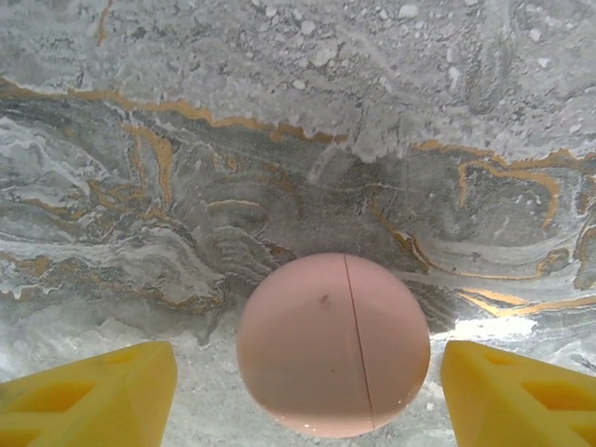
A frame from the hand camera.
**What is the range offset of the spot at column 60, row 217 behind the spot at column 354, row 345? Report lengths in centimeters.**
about 3.0cm

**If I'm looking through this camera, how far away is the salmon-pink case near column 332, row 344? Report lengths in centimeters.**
about 7.3cm

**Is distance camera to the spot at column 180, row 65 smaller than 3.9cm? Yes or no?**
no

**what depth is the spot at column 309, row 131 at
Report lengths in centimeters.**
about 9.7cm

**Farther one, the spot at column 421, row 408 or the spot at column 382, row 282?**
the spot at column 421, row 408

